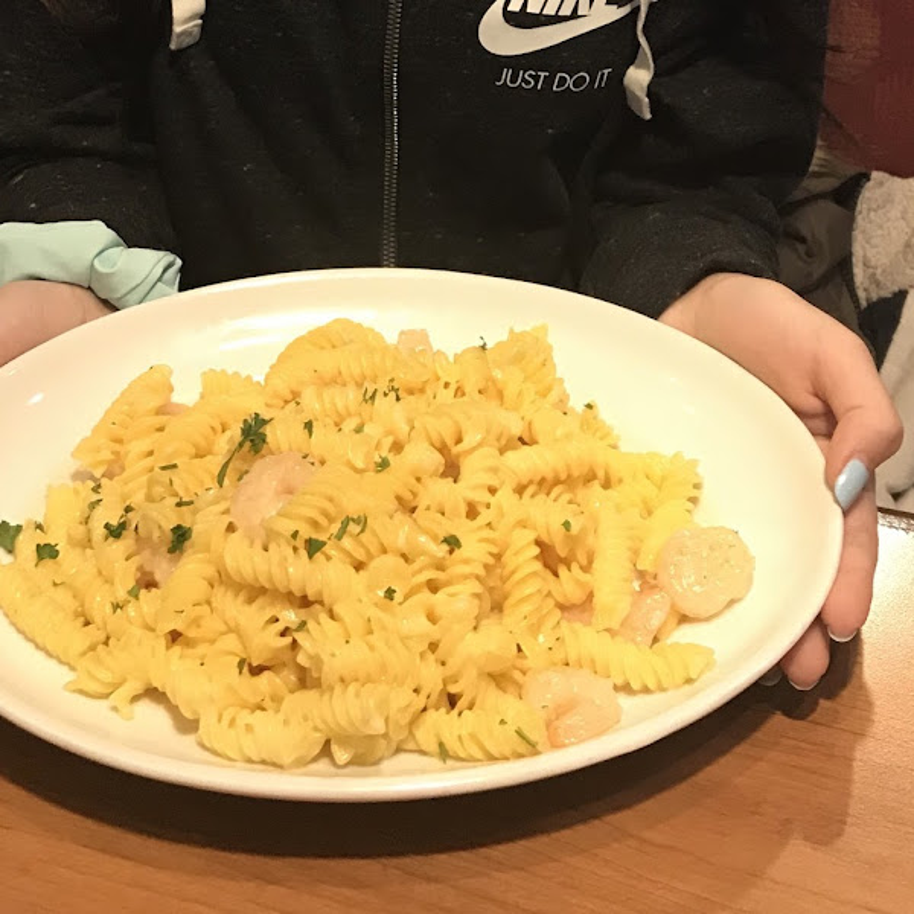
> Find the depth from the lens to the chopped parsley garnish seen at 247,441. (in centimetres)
61.1cm
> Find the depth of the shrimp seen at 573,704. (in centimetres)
53.7cm
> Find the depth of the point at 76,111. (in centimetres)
79.2cm
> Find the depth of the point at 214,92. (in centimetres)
78.4cm
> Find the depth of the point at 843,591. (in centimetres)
58.0cm
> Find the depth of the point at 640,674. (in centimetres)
54.4cm
